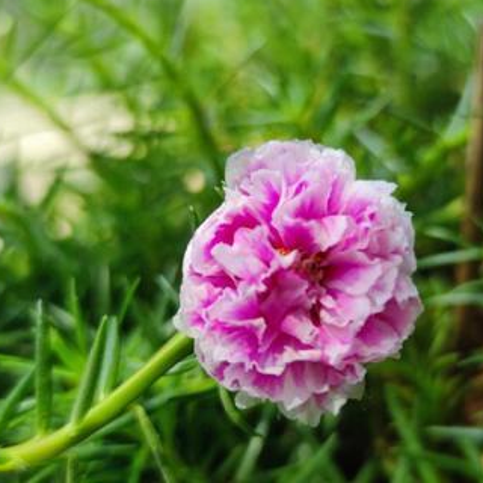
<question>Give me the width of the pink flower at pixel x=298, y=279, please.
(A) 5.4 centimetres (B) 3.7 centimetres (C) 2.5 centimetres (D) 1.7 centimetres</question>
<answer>(B)</answer>
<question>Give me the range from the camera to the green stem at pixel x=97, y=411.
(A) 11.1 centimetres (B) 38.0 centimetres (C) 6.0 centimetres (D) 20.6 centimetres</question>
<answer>(D)</answer>
